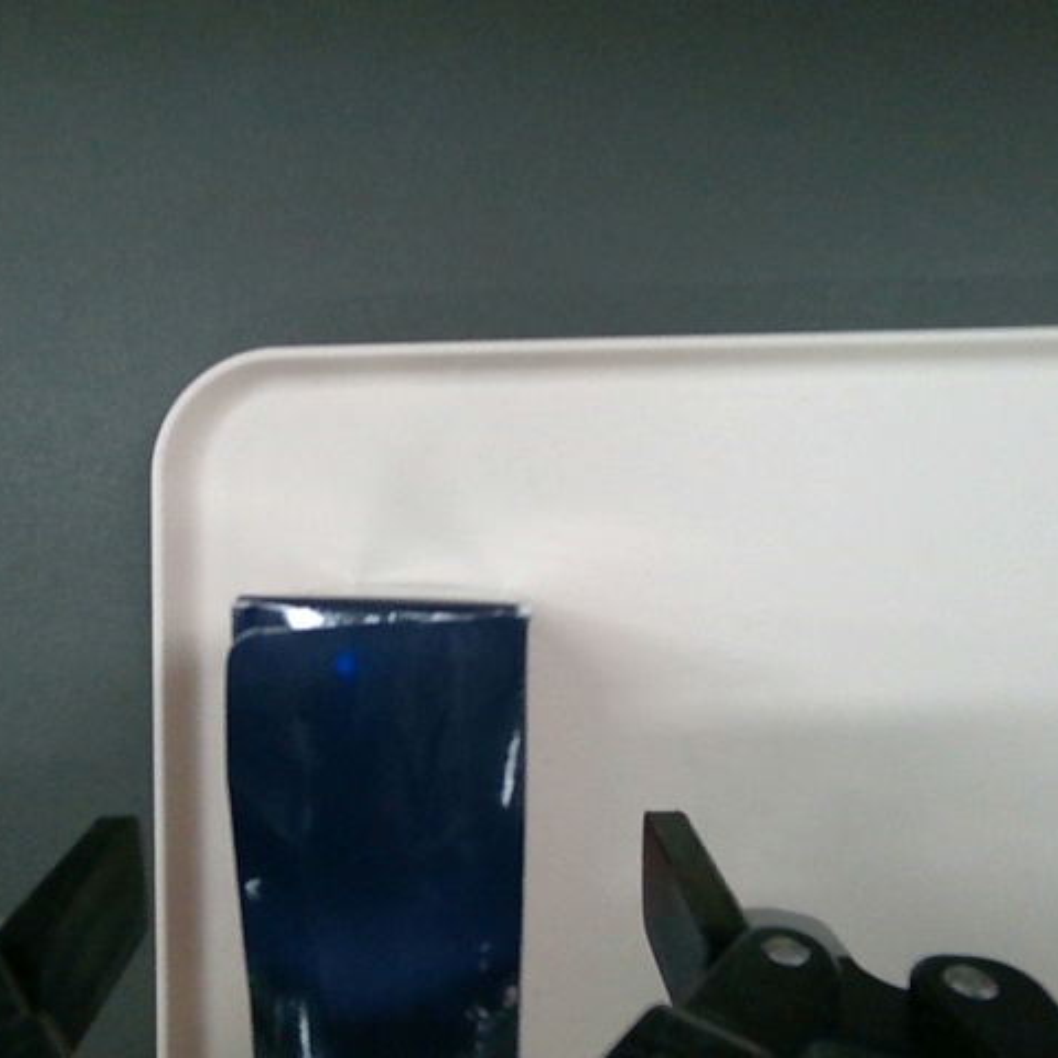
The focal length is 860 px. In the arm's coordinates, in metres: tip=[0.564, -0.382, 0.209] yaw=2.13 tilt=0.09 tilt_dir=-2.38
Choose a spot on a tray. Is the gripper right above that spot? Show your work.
Tray: pixel (895, 761)
Going straight down, the gripper lands at: (391, 788)
Error right in the picture ~ 0.121 m
Error up in the picture ~ -0.008 m (as if seen from straight overhead; perspective puts the point's pixel above the landing spot)
Picture right, in the arm's axes = (cos(yaw), sin(yaw)) = (cos(2.13), sin(2.13)) = (-0.531, 0.848)
Picture up, in the arm's axes = (-sin(yaw), cos(yaw)) = (-0.848, -0.531)
Move = error right * picture right + error up * picture up = 0.121 * (-0.531, 0.848) + (-0.008) * (-0.848, -0.531) = (-0.057, 0.107) m
Target = tip + move = (0.564, -0.382) + (-0.057, 0.107) = (0.507, -0.275) m
Distance to move = sqrt((-0.057)**2 + 0.107**2) = 0.121 m
Lined up (within 0.02 m)? 0.121 >= 0.02, so no
